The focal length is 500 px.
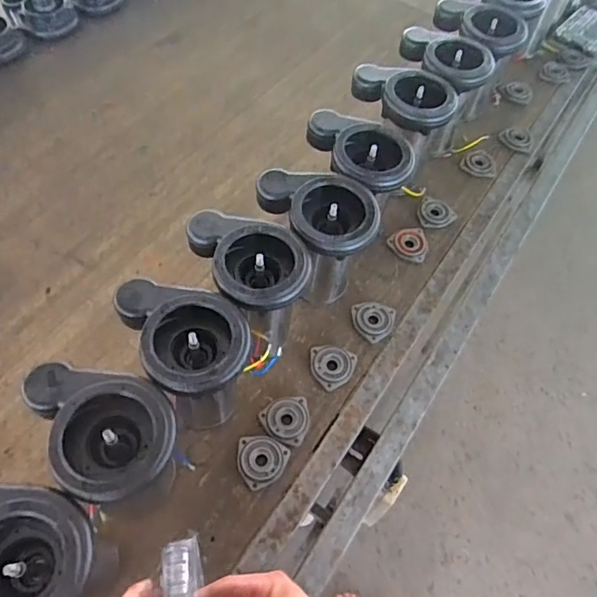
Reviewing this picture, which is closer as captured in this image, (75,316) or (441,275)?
(75,316)

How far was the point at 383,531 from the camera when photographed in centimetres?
142.2

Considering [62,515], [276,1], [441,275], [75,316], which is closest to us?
[62,515]

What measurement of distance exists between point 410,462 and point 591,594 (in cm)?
60.0

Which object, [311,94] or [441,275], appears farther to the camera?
[311,94]

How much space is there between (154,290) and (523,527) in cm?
139.3

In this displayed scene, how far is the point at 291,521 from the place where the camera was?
632 mm

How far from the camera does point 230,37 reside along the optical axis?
1.218 meters

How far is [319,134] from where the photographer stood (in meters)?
0.746

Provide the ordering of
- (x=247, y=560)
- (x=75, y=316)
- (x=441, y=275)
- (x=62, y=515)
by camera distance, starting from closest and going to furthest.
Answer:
(x=62, y=515) → (x=247, y=560) → (x=75, y=316) → (x=441, y=275)

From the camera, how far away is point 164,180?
0.923 m

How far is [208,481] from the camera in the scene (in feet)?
2.152

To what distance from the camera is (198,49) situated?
118.9 centimetres

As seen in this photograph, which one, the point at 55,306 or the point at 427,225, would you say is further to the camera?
the point at 427,225

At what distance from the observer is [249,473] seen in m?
0.656

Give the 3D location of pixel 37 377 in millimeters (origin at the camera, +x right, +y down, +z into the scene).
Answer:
(-269, 82, 515)

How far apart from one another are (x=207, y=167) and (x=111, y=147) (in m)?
0.199

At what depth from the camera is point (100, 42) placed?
45.26 inches

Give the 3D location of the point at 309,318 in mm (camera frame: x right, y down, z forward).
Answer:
(17, 31, 795)

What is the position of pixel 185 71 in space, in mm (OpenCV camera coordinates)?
(-257, -514, 1132)

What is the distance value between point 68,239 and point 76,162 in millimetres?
191

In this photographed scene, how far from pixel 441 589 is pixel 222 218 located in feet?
4.055

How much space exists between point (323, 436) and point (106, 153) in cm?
67.5
